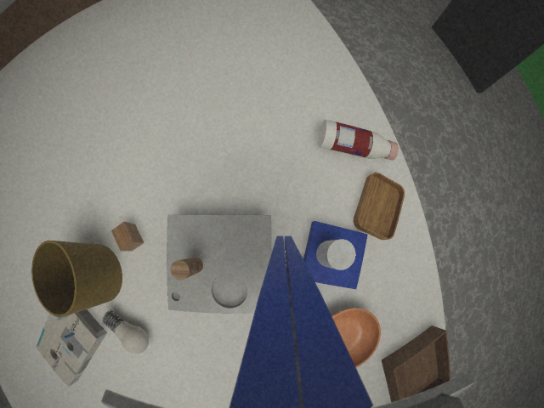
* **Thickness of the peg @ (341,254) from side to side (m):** 0.04
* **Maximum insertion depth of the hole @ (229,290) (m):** 0.01
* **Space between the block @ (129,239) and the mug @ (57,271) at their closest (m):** 0.03
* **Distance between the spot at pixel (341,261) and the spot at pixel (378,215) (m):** 0.12
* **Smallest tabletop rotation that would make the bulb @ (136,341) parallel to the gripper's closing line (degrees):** 32
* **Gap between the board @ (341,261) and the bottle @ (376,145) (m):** 0.11
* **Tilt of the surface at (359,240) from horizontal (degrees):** 0
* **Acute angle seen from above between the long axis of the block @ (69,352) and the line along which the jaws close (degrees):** 52
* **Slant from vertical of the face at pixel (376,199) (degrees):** 90
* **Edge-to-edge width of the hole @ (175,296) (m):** 0.01
